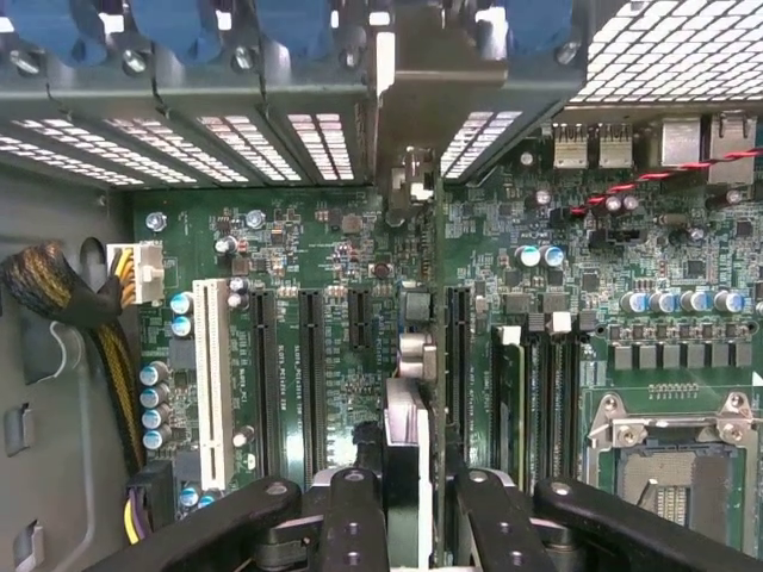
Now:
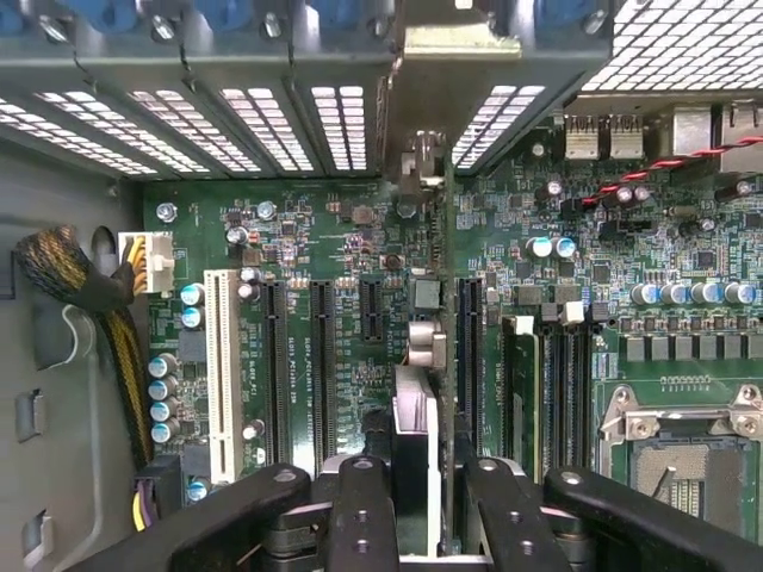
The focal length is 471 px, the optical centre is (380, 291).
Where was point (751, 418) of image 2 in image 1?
[738, 426]
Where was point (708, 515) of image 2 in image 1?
[694, 520]
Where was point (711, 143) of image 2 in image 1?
[700, 154]
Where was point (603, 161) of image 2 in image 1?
[593, 169]
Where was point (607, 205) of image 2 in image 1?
[597, 214]
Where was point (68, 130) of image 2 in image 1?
[50, 150]
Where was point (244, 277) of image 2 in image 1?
[233, 286]
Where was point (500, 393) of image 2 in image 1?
[488, 400]
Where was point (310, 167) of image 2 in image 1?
[297, 177]
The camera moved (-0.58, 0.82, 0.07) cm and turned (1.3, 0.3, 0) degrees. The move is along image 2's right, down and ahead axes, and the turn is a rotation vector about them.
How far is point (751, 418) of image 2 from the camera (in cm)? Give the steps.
Same point in image 1: (738, 426)
Lens distortion: small
With the camera's turn undone = (738, 426) rotated by (-1.3, -0.3, 0) degrees = (737, 437)
Parallax in y = 437 - 418 = 19 px
Pixels from centre = 437 - 291 = 146 px
Depth = (focal length * move down - pixels from centre * move ahead) / parallax = (471 * 0.82 - 146 * 0.07) / 19 = (386.22 - 10.22) / 19 = 376 / 19 = 19.8 cm
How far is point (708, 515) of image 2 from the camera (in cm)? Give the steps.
Same point in image 1: (694, 520)
Lens distortion: small
With the camera's turn undone = (694, 520) rotated by (-1.3, -0.3, 0) degrees = (694, 533)
Parallax in y = 533 - 515 = 18 px
Pixels from centre = 533 - 291 = 242 px
Depth = (focal length * move down - pixels from centre * move ahead) / parallax = (471 * 0.82 - 242 * 0.07) / 18 = (386.22 - 16.94) / 18 = 369.28 / 18 = 20.5 cm
